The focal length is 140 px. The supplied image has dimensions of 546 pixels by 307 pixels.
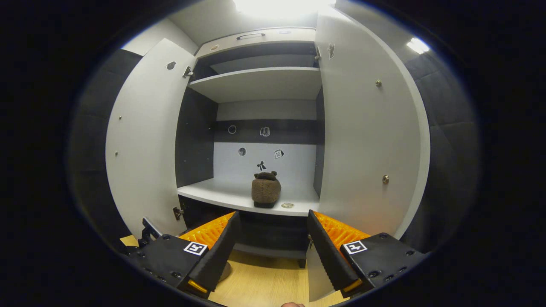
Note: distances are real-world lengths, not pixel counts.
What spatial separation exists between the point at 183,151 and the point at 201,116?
0.198 m

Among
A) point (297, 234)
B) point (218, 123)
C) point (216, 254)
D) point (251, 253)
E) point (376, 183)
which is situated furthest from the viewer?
point (218, 123)

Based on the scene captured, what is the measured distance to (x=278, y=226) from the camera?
1.673ft

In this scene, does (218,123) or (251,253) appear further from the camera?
(218,123)

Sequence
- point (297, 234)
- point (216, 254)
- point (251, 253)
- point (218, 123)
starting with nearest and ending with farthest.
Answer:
point (216, 254) → point (251, 253) → point (297, 234) → point (218, 123)

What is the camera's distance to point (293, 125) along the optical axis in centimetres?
58.5

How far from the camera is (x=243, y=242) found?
384 millimetres

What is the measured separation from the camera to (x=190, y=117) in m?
0.446

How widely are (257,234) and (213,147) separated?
49.2 centimetres

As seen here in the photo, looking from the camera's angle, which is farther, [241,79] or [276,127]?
[276,127]

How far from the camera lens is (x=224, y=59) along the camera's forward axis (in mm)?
432

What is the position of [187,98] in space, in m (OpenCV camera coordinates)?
(-0.334, -0.256, 0.401)

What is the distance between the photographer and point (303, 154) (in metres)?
0.587

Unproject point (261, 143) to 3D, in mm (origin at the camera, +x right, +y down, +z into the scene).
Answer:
(-56, -68, 602)

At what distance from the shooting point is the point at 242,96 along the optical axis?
0.551 meters

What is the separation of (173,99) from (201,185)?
38.0cm

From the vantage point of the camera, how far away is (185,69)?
1.074 feet

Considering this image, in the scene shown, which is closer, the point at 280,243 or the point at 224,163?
the point at 280,243

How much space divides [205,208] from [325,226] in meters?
0.592

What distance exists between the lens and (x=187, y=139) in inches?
17.38

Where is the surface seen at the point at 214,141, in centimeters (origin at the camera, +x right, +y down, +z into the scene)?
(-29.8, -8.6, 62.8)

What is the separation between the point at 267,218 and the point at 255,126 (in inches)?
19.16

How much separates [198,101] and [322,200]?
2.001 feet
